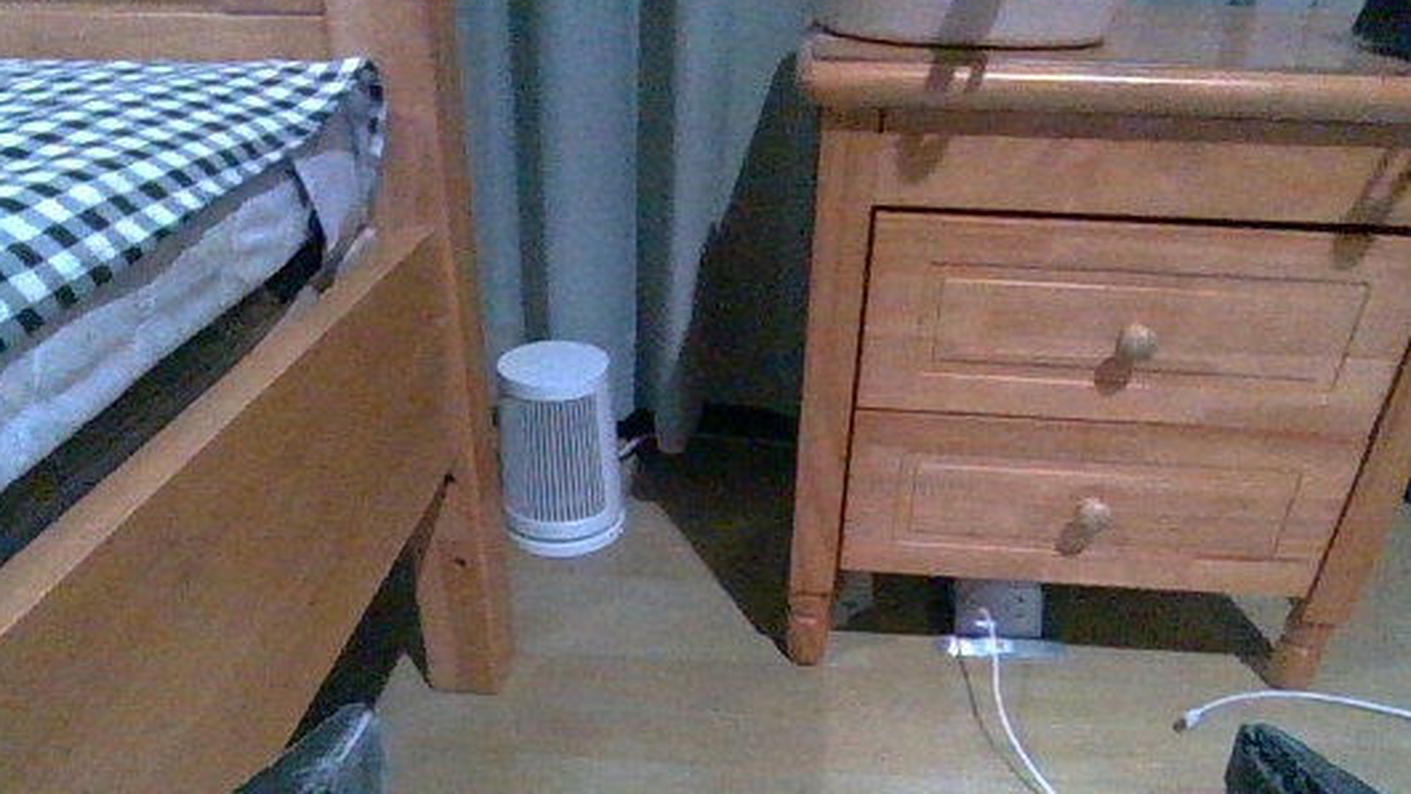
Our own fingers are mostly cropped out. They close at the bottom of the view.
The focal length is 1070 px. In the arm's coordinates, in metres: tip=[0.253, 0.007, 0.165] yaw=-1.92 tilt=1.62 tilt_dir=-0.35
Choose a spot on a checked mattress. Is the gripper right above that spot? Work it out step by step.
Checked mattress: pixel (49, 198)
Where the gripper would land: below the picture
Error right in the picture ≈ -0.238 m
Error up in the picture ≈ 0.302 m
Picture right, in the arm's axes = (cos(yaw), sin(yaw)) = (cos(-1.92), sin(-1.92)) = (-0.342, -0.940)
Picture up, in the arm's axes = (-sin(yaw), cos(yaw)) = (0.940, -0.342)
Move = error right × picture right + error up × picture up = -0.238 × (-0.342, -0.940) + 0.302 × (0.940, -0.342) = (0.365, 0.120) m
Goal = tip + move = (0.253, 0.007) + (0.365, 0.120) = (0.618, 0.127) m
Length of the move = √(0.365² + 0.120²) = 0.384 m
Lined up (within 0.02 m)? 0.384 ≥ 0.02, so no
